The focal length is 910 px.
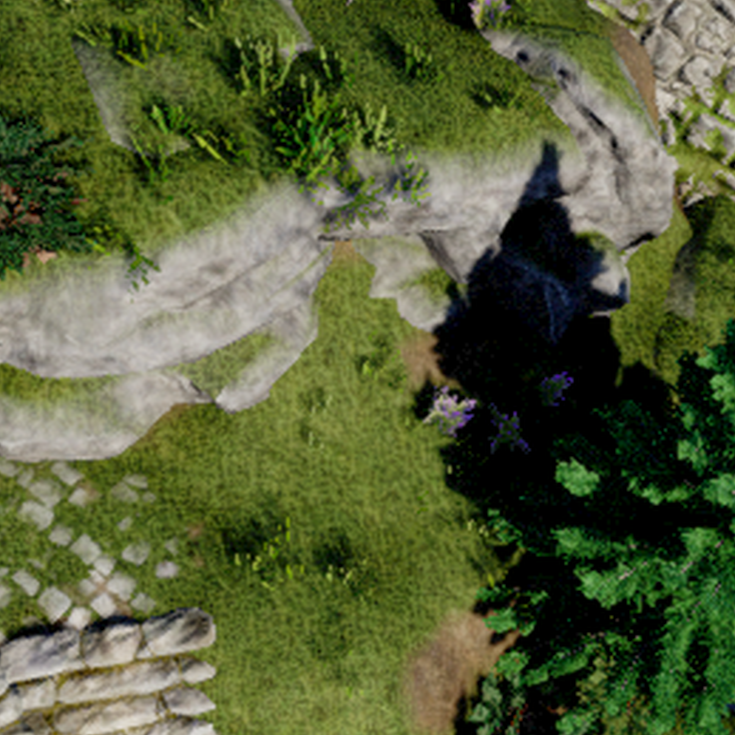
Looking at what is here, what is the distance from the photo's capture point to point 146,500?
422 inches

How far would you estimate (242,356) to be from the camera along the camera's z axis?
10.9 metres

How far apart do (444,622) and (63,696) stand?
173 inches

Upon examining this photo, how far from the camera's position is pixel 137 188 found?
381 inches

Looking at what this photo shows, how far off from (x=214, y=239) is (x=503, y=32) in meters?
4.96

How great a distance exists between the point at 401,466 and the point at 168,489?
9.54 ft

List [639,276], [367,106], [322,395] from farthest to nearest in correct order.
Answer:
[639,276] > [322,395] > [367,106]

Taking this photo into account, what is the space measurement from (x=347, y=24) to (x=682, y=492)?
281 inches

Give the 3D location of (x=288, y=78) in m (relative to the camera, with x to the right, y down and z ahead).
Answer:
(-0.96, -3.43, 10.78)

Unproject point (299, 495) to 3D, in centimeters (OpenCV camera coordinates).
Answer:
(-84, 155, 1096)

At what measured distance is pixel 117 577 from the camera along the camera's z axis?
10.1 metres

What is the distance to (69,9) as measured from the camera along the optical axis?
1085 cm

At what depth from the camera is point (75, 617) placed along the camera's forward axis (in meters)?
9.81

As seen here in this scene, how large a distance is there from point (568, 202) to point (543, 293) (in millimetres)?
1226

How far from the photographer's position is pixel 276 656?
392 inches

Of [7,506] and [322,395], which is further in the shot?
[322,395]

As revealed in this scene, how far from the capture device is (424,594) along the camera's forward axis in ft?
35.8

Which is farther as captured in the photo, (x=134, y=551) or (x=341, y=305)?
(x=341, y=305)

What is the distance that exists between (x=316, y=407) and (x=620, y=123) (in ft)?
16.9

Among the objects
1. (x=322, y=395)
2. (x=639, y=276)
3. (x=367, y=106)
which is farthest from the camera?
(x=639, y=276)

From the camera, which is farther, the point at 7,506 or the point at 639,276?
the point at 639,276

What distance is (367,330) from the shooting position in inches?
460

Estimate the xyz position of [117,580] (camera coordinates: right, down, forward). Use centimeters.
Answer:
(-281, 239, 1012)
